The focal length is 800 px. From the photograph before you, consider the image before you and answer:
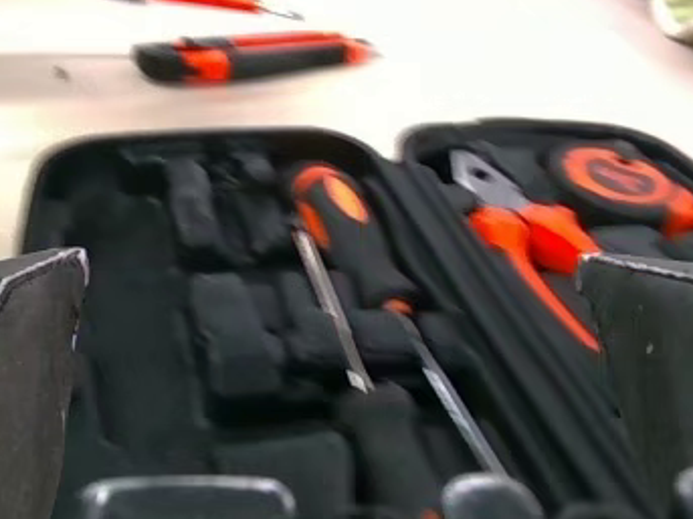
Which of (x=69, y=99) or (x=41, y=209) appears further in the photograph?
(x=69, y=99)

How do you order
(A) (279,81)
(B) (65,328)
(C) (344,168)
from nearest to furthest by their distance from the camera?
(B) (65,328) → (C) (344,168) → (A) (279,81)

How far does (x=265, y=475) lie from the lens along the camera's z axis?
20.4 cm

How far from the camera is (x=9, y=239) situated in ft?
0.980

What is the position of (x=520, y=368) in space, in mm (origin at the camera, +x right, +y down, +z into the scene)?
(51, 32, 242)

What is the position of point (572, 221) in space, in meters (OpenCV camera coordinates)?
(0.089, -0.015, 0.325)

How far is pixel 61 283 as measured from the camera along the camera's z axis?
0.297ft

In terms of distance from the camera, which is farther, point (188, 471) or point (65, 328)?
point (188, 471)

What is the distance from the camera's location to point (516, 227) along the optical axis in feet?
1.020

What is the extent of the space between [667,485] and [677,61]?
0.557 m

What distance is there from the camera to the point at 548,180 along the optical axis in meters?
0.357

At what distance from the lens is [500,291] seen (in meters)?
0.273

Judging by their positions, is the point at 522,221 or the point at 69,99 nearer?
the point at 522,221

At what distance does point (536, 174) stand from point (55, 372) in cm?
30.1

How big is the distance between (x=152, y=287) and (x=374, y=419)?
0.100m

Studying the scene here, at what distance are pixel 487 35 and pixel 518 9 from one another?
3.06 inches

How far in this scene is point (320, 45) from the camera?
48.1 centimetres

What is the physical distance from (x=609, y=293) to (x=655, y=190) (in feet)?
0.916

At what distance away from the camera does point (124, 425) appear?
0.219m

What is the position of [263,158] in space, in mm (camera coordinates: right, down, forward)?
(-35, -43, 332)

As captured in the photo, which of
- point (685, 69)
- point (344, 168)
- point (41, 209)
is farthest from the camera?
point (685, 69)

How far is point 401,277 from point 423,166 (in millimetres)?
73

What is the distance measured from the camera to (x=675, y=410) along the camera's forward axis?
0.272 ft
